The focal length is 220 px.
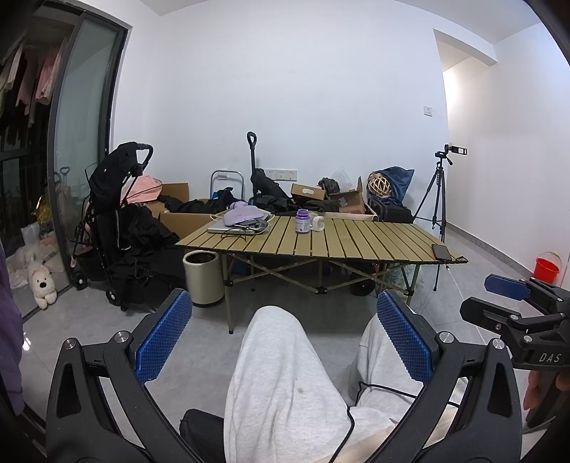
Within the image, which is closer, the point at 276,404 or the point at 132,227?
the point at 276,404

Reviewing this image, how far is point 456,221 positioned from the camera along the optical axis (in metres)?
2.264

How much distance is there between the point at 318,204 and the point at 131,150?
1049 millimetres

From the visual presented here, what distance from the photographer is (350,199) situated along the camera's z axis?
1317 mm

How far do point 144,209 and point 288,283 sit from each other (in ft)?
3.361

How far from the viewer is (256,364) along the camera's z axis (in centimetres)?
27.6

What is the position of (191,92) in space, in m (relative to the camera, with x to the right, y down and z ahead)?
(-0.809, -1.191, 1.545)

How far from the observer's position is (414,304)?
1.122 metres

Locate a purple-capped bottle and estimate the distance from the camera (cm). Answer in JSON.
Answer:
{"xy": [303, 221], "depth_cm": 90.5}

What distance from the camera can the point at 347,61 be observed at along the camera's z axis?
1384 mm

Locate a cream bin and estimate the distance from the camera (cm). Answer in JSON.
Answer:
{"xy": [203, 272], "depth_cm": 105.6}

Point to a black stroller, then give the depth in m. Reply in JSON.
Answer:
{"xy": [114, 221], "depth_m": 0.920}

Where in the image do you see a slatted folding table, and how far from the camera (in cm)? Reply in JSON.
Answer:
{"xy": [356, 242], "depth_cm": 82.6}

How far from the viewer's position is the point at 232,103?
1.559 meters

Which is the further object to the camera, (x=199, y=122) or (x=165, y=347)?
(x=199, y=122)

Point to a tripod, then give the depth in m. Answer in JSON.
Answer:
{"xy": [440, 196], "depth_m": 1.400}

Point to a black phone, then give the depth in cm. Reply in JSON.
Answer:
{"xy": [441, 252], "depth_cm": 68.7}

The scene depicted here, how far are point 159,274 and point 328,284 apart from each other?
81.8 cm

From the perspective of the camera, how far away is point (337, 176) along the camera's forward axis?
61.58 inches

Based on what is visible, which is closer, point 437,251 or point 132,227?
point 437,251

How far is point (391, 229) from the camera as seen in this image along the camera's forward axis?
39.07 inches

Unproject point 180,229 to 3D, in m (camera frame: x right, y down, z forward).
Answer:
(-0.618, 0.016, 1.219)

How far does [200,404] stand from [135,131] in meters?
2.147
